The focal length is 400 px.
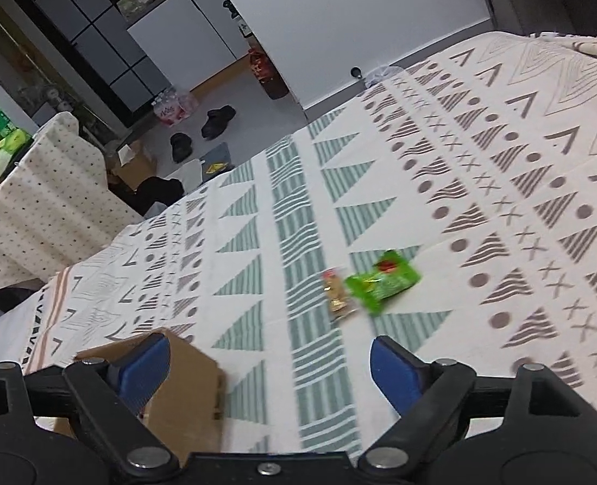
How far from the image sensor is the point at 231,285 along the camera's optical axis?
1.622ft

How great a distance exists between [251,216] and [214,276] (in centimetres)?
10.9

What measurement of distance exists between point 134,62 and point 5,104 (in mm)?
1614

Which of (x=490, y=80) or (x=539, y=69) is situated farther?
(x=490, y=80)

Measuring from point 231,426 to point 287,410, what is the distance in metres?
0.060

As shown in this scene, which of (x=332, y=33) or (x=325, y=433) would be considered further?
(x=332, y=33)

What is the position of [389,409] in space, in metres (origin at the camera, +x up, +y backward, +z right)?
(-0.127, -0.286, 0.071)

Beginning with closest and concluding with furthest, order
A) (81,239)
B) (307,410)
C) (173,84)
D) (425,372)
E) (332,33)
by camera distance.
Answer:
1. (425,372)
2. (307,410)
3. (81,239)
4. (332,33)
5. (173,84)

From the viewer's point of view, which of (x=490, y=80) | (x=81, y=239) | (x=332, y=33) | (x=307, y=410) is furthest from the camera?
(x=332, y=33)

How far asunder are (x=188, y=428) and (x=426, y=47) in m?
1.567

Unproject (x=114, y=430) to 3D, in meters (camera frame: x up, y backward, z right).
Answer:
(-0.033, -0.060, -0.031)

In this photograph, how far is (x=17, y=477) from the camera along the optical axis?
4.1 cm

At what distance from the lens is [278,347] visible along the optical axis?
389 mm

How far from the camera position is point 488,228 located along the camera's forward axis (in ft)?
1.144

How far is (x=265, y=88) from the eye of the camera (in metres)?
1.890

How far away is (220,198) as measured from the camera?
65.4 centimetres

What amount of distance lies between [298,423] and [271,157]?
442 mm

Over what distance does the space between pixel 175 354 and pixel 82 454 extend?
298mm

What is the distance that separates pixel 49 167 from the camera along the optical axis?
86.2 centimetres

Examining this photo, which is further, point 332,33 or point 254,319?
point 332,33

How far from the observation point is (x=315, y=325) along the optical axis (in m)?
0.387

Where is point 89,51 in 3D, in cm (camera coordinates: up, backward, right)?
(155.4, -269.6, -166.3)

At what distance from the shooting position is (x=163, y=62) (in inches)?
95.75
